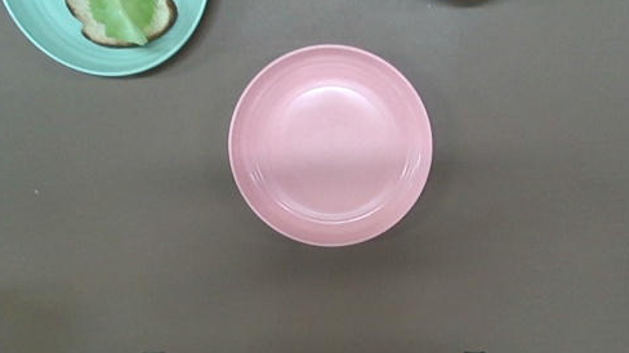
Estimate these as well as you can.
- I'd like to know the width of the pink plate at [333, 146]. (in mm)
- 199 mm
